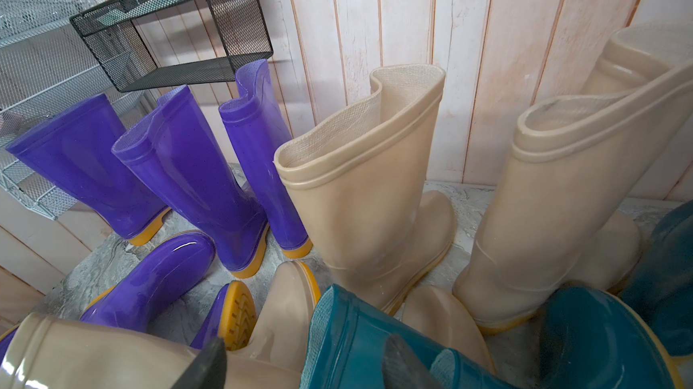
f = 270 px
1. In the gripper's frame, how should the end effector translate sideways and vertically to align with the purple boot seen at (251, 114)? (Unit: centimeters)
6.2 cm left, 3.5 cm up.
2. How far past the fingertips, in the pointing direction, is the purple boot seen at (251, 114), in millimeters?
232 mm.
